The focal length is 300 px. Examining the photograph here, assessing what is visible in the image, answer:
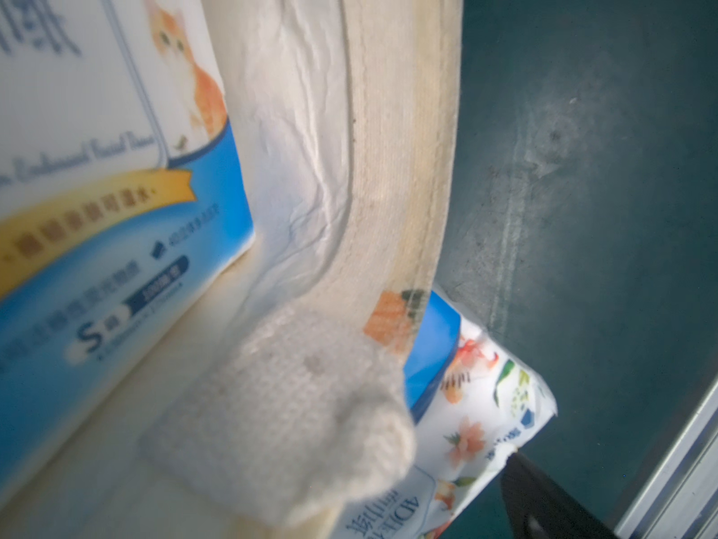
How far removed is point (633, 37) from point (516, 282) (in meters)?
0.111

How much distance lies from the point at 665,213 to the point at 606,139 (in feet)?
0.153

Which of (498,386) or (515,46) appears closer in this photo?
(498,386)

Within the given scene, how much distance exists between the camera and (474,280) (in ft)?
0.520

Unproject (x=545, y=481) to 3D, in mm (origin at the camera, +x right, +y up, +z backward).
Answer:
(49, -52, -78)

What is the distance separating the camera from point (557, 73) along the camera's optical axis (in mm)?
142

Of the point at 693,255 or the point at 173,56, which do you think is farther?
the point at 693,255

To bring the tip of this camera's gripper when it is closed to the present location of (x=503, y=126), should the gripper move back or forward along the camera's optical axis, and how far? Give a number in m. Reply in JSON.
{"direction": "forward", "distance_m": 0.053}

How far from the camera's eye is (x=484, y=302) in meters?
0.160

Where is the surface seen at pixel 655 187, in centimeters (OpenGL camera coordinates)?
(14.3, 3.7, -15.1)

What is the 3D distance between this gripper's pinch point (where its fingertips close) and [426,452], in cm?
2.6

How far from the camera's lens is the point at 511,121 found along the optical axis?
14.5 centimetres

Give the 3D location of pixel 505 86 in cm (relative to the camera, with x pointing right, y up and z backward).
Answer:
(6.7, 7.8, -14.3)

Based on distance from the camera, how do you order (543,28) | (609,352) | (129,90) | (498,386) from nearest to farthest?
(129,90) → (498,386) → (543,28) → (609,352)

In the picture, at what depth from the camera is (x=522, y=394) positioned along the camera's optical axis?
10.1cm

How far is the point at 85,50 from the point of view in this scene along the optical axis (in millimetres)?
55

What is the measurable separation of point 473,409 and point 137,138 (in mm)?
116

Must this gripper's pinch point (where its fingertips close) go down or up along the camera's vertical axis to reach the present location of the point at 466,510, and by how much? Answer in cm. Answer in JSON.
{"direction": "down", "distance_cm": 8.7}

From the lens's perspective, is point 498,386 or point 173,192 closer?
point 173,192

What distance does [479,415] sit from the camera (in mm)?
99

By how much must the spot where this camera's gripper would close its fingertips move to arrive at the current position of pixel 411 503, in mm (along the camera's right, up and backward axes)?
(21, -23, -10)

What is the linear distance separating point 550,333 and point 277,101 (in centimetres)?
16.8

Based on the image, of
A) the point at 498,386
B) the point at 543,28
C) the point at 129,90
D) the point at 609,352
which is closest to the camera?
the point at 129,90

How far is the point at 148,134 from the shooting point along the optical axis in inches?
2.66

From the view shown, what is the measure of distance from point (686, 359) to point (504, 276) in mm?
112

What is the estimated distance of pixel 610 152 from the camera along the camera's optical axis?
0.148 meters

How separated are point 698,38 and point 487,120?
93 mm
